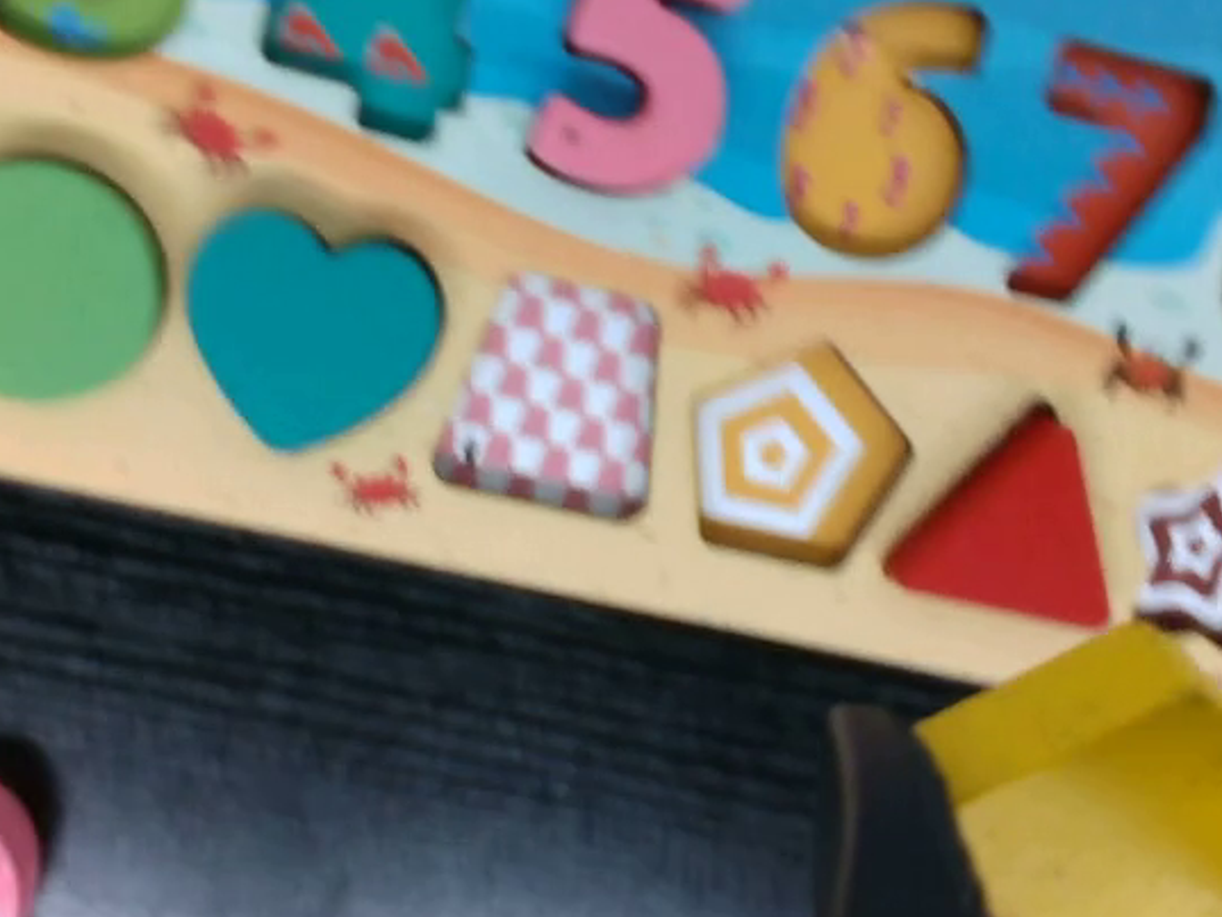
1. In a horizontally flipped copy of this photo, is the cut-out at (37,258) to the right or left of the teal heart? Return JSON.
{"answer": "right"}
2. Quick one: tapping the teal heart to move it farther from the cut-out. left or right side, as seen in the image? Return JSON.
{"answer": "left"}
